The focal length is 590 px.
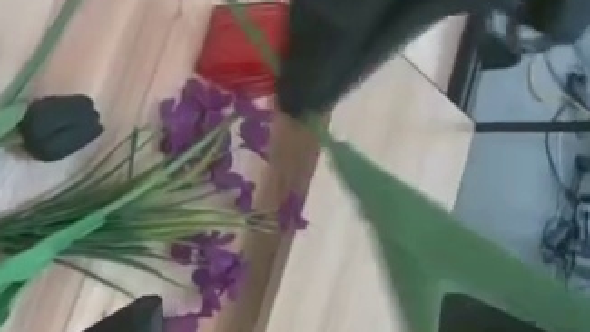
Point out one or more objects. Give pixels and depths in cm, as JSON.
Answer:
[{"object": "purple sprig", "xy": [216, 271], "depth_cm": 40.4}, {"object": "shelf", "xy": [336, 322], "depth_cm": 46.2}, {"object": "red vase", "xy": [245, 48], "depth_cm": 38.5}]

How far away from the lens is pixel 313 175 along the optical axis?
0.44 m

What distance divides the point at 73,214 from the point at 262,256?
0.15 metres

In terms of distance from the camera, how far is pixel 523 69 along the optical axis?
8.624 feet

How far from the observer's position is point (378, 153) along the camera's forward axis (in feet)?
1.60

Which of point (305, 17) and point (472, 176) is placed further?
point (472, 176)

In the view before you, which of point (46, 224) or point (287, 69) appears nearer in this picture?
point (287, 69)

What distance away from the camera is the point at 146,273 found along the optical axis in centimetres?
38.8

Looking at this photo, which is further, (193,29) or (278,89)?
(193,29)

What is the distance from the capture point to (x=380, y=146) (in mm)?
490

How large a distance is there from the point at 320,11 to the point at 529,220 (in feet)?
9.22

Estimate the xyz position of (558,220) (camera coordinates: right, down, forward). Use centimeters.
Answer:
(128.8, 27.4, 299.2)

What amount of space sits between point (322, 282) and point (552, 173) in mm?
2733

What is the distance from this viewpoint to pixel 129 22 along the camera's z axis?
0.38 m

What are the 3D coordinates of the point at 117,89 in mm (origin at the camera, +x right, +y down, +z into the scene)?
(-113, -48, 371)

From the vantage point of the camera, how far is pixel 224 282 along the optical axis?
405 mm

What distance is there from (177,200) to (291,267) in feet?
0.32

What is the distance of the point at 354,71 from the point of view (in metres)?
0.20
